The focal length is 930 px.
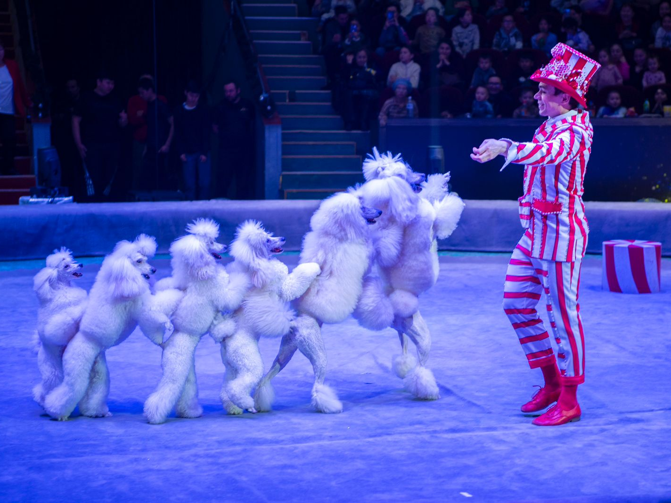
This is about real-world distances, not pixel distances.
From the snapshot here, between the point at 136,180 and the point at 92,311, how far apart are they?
12045mm

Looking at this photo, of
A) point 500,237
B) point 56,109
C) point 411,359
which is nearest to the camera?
point 411,359

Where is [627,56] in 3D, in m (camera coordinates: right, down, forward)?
(4.60, -3.06, 14.57)

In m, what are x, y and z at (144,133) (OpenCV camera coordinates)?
(-2.77, -1.72, 13.53)

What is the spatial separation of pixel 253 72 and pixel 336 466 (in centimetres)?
1109

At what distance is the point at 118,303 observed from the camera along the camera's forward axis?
455 cm

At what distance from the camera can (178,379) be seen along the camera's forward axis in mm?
4581

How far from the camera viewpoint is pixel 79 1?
16.4 metres

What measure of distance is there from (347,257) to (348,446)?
105cm

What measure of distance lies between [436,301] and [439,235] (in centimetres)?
284

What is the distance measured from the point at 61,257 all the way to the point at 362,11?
37.9 ft

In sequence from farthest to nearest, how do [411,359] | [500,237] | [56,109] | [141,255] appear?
1. [56,109]
2. [500,237]
3. [411,359]
4. [141,255]

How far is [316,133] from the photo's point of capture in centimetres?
1482

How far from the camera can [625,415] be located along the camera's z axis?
467cm

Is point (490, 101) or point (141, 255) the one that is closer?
point (141, 255)

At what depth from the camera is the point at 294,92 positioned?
1532 centimetres

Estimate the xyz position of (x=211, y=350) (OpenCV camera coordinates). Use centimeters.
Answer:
(-86, 68, 645)

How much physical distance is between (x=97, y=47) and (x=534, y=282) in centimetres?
1353

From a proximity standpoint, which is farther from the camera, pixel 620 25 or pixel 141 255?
pixel 620 25

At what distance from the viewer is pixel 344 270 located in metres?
4.82

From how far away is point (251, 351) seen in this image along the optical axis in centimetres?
469

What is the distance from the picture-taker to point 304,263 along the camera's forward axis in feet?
16.1

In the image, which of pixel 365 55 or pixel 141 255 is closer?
pixel 141 255
